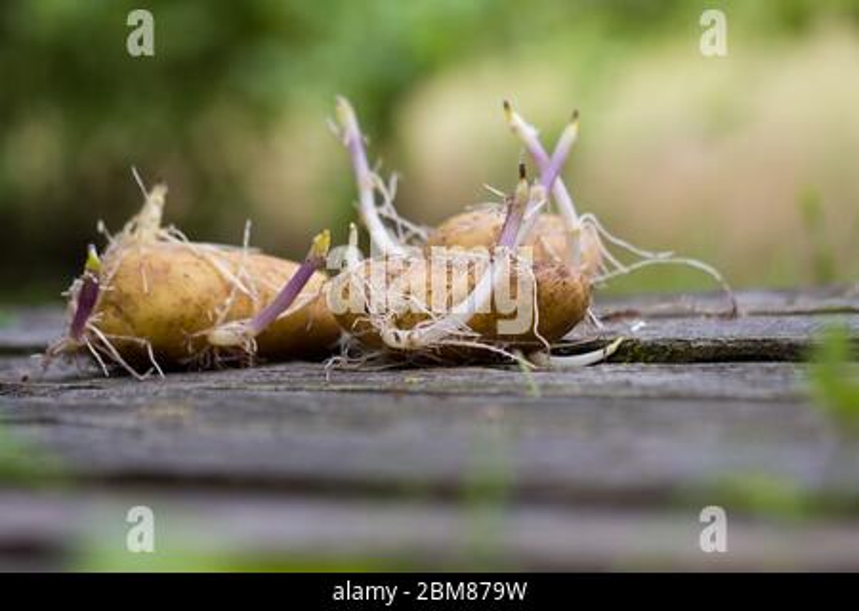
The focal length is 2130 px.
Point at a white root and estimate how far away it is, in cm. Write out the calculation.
Position in the image: (575, 358)
Opposite edges: (531, 361), (619, 346)
Size in the image = sqrt((619 - 531)^2 + (361 - 346)^2) = 89 px
Physical size ≈ 2.3 cm
Distance = focal length * physical size / size in the image = 2130 * 2.3 / 89 = 55.0 cm
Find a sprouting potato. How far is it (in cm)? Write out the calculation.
Position in the image: (186, 300)
Opposite edges: (71, 296), (331, 316)
Size in the image = sqrt((331 - 71)^2 + (316 - 296)^2) = 261 px
Physical size ≈ 7.3 cm
Distance = focal length * physical size / size in the image = 2130 * 7.3 / 261 = 59.6 cm
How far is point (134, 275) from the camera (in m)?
0.598
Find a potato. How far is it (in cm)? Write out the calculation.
Position in the image: (455, 289)
Opposite edges: (329, 294), (588, 302)
Size in the image = sqrt((588 - 329)^2 + (302 - 294)^2) = 259 px
Physical size ≈ 6.8 cm
Distance = focal length * physical size / size in the image = 2130 * 6.8 / 259 = 55.9 cm
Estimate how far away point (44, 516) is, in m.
0.400
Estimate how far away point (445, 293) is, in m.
0.557
